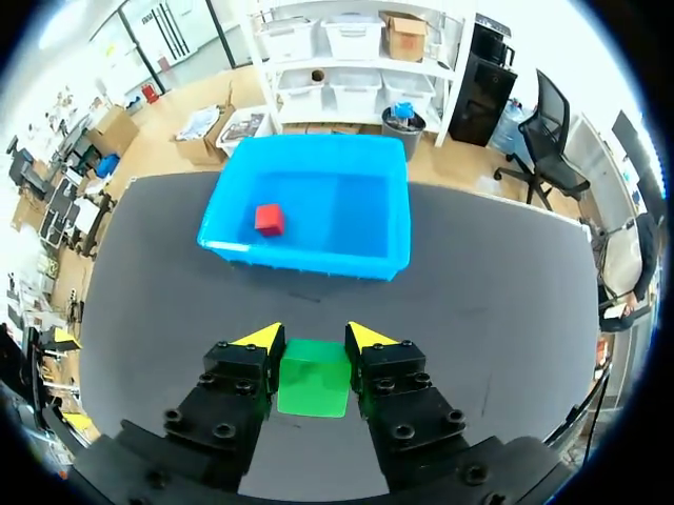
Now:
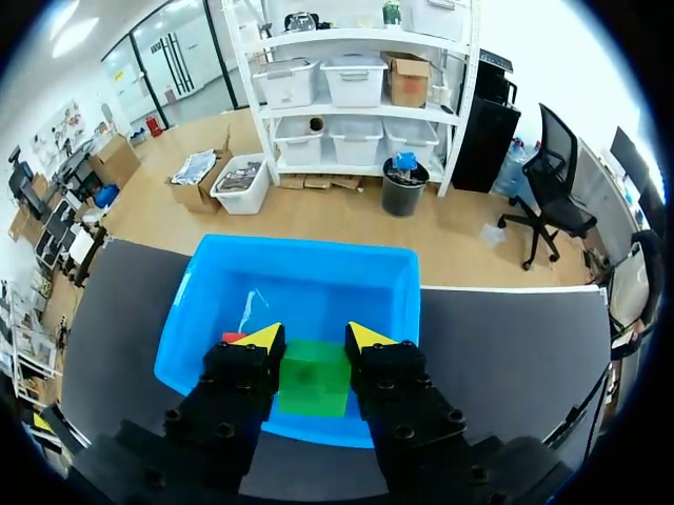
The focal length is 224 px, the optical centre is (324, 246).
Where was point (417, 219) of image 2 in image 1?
[415, 165]
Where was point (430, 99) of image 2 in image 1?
[427, 55]
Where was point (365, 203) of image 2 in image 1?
hidden
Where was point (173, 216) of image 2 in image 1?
[178, 171]
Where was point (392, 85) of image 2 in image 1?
[390, 41]
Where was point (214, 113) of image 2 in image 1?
[211, 73]
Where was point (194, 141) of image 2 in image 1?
[192, 102]
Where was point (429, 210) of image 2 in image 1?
[426, 158]
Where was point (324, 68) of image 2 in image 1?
[325, 25]
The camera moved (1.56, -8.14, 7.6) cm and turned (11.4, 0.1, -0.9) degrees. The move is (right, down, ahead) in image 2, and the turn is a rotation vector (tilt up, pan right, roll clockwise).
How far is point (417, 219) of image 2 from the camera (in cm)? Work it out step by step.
Match in image 1: (415, 165)
Lens distortion: too large to triangulate
Estimated depth ≈ 119.7 cm
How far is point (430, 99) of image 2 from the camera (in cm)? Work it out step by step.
Match in image 1: (427, 55)
Lens distortion: too large to triangulate
Estimated depth ≈ 89.8 cm
